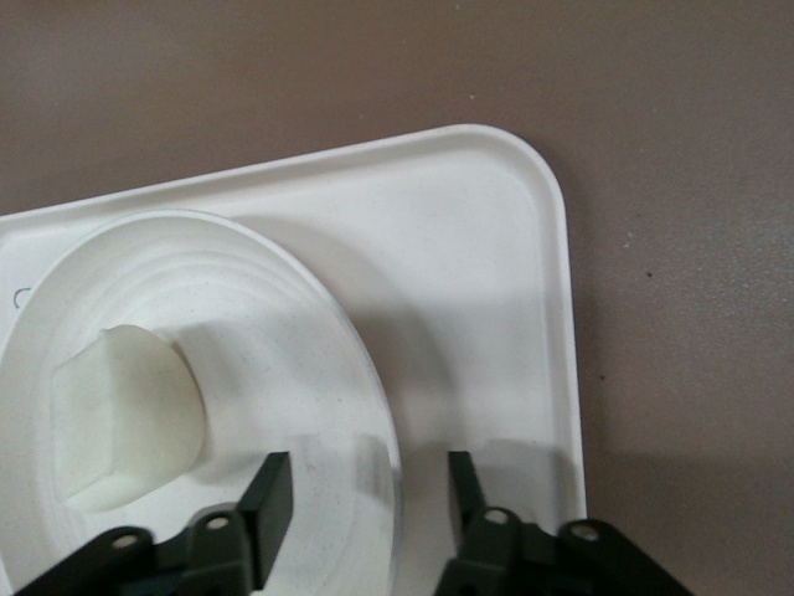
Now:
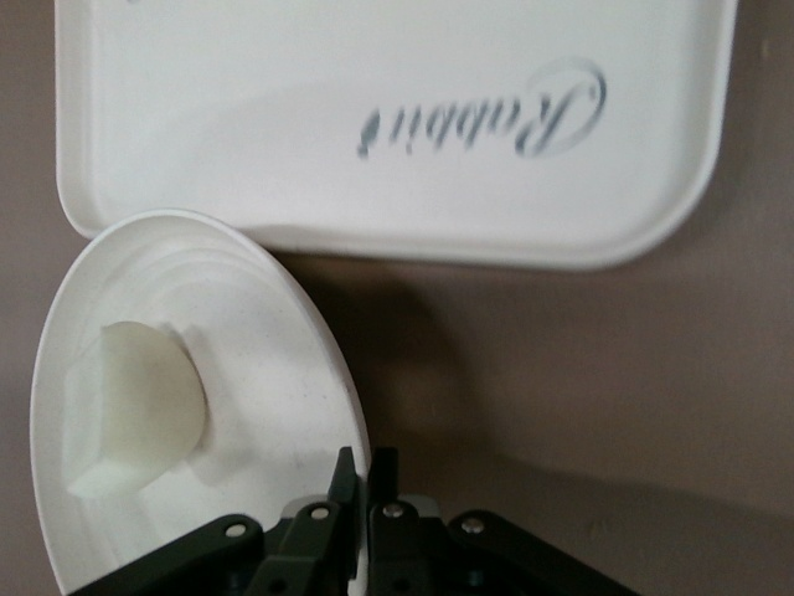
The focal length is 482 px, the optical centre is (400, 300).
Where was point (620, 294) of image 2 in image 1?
out of view
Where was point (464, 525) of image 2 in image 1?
on the gripper
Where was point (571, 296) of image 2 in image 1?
out of view
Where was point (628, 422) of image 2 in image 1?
out of view
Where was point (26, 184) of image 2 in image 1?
out of view
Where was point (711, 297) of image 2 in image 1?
out of view
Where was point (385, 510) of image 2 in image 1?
on the gripper
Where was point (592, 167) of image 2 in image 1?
out of view
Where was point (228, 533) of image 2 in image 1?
on the gripper
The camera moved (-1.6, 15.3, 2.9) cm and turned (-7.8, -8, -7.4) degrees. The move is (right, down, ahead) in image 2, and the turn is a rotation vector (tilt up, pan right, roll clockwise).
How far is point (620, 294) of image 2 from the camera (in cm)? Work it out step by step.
Same point in image 1: out of view, so can't triangulate
Depth ≈ 14.7 cm
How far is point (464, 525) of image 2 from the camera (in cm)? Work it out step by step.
Same point in image 1: it moves with the camera, so can't triangulate
Depth ≈ 11.0 cm
